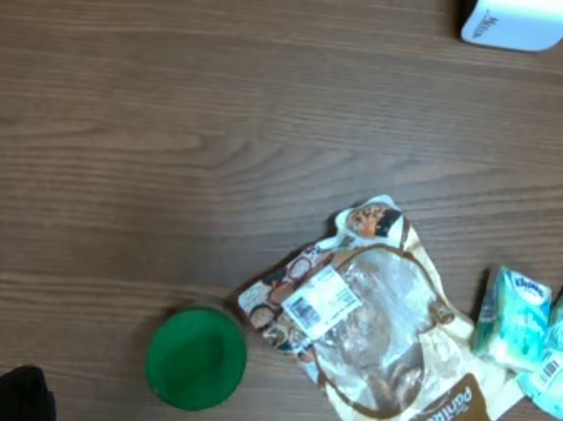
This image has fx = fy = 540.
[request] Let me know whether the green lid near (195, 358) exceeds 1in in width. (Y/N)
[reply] Y.
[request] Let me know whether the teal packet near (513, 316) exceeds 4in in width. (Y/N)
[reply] N.
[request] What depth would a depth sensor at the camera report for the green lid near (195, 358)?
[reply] 14.0in.
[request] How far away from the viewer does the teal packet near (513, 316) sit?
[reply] 16.9in.
